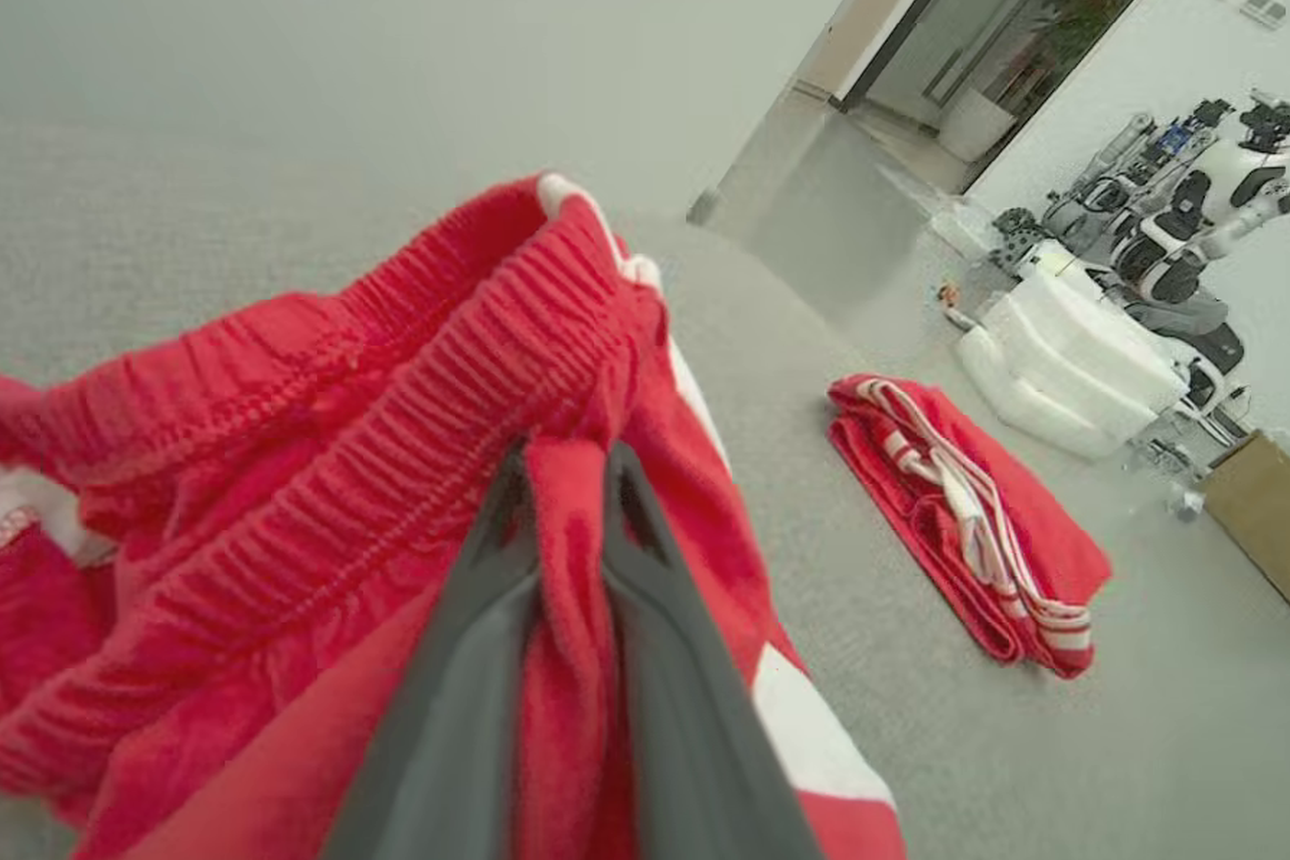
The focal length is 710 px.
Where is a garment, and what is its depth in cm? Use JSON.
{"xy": [1018, 566], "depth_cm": 33.8}
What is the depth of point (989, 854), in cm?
24.7
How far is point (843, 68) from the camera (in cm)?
385.6
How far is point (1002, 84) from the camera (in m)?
4.01
